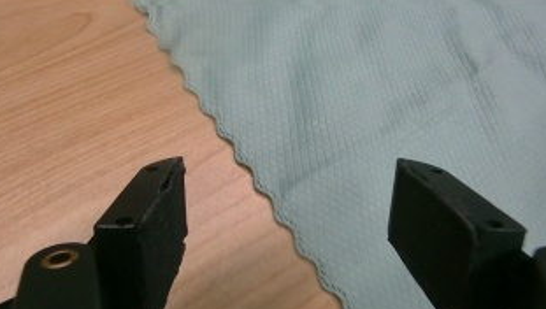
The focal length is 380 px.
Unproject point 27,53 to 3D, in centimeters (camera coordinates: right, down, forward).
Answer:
(-10.7, -4.4, 16.1)

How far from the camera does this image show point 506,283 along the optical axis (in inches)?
2.69

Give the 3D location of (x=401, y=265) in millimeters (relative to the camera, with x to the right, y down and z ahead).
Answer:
(45, 40, 137)

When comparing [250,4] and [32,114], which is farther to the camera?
[250,4]

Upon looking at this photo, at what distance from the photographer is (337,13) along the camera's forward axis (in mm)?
207

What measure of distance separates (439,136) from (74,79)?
15.9 cm

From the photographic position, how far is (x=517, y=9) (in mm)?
233

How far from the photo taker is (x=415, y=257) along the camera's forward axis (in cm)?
8.4

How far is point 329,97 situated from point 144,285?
0.126 m

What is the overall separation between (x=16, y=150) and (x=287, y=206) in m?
0.103

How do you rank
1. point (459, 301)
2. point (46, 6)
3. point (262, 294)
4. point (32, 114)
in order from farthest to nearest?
point (46, 6) → point (32, 114) → point (262, 294) → point (459, 301)

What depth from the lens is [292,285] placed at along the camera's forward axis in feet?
0.415

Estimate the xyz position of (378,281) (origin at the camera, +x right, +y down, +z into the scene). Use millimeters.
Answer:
(36, 44, 132)

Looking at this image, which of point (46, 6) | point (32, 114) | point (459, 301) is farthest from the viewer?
point (46, 6)

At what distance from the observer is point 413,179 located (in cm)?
8.6

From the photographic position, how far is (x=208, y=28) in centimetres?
18.6

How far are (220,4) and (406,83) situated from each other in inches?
3.97

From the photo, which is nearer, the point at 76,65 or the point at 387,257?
the point at 387,257

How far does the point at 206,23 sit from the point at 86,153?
88 millimetres

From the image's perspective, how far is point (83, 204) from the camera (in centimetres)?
12.9

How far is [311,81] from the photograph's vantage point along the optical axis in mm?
177

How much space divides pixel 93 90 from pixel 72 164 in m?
0.036

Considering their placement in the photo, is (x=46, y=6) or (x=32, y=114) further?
(x=46, y=6)
